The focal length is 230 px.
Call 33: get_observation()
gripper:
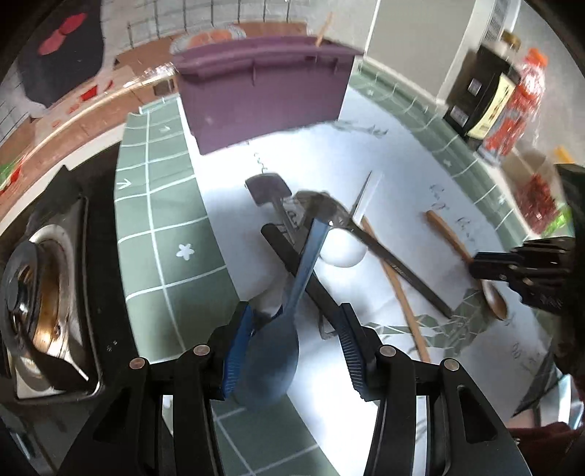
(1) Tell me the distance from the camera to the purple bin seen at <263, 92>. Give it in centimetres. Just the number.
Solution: 17.6
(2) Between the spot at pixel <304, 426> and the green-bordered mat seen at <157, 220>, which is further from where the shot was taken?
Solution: green-bordered mat seen at <157, 220>
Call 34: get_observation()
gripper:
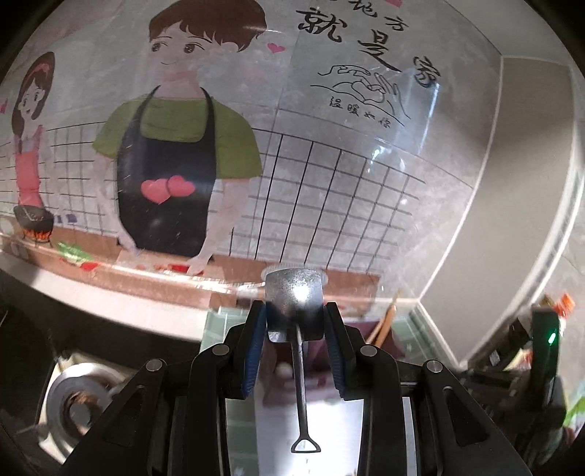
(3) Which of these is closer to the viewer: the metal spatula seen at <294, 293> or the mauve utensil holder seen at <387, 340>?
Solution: metal spatula
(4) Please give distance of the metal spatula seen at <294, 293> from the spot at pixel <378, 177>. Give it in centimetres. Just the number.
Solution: 26.2
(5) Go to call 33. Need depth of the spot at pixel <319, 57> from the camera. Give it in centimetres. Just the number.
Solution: 16.0
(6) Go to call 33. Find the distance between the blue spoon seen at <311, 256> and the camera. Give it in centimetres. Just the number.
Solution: 15.8
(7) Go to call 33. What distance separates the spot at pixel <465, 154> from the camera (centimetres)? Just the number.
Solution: 24.8
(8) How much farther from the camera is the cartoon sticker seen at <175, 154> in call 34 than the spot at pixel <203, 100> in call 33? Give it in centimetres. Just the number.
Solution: 10.1
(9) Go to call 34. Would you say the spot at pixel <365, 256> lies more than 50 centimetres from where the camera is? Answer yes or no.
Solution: No
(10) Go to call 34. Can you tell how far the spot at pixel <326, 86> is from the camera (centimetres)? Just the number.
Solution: 23.3
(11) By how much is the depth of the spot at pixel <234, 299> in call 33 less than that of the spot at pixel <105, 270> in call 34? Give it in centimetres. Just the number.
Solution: 16.5
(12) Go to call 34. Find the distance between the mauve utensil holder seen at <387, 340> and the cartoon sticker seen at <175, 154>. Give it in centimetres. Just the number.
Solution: 40.0
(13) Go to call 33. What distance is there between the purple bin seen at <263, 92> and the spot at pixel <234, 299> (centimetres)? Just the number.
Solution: 18.5
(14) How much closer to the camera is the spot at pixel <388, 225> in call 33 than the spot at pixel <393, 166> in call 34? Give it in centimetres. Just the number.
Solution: 11.2
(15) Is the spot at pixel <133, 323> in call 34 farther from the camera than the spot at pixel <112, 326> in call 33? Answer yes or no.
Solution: Yes
